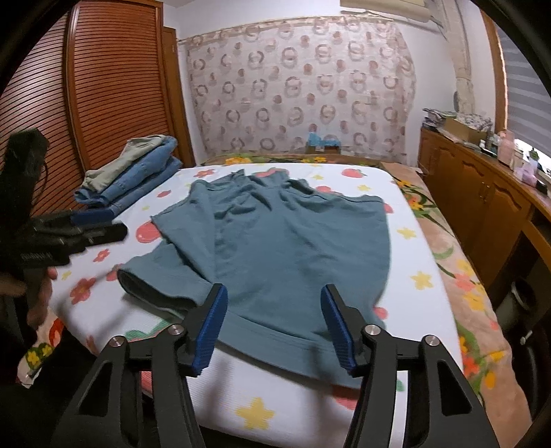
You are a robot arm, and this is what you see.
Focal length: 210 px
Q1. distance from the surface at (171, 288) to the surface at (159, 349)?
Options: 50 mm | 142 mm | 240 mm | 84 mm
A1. 142 mm

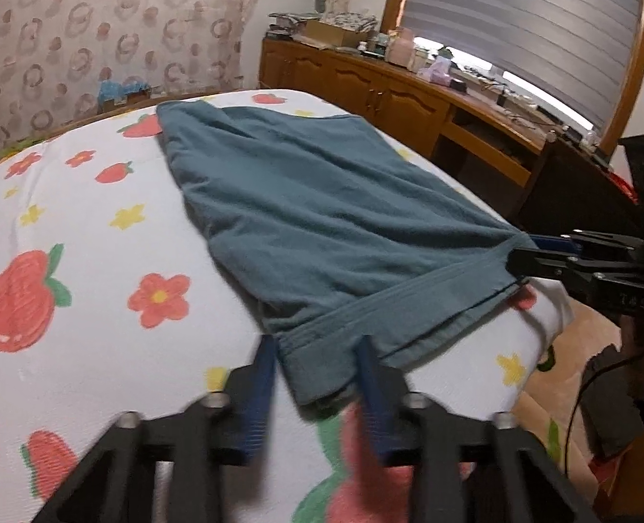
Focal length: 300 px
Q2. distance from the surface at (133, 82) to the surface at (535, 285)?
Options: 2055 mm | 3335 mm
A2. 2055 mm

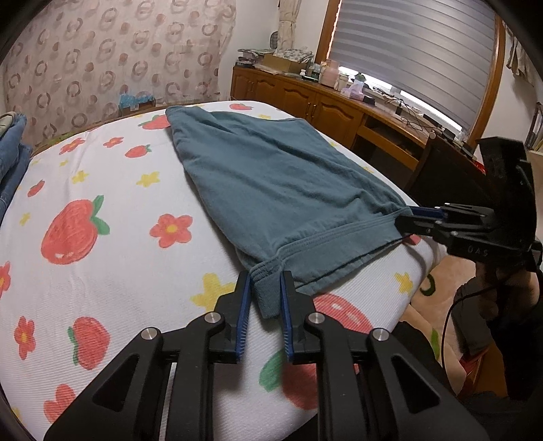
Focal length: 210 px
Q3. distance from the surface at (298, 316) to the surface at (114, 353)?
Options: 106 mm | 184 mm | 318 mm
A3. 106 mm

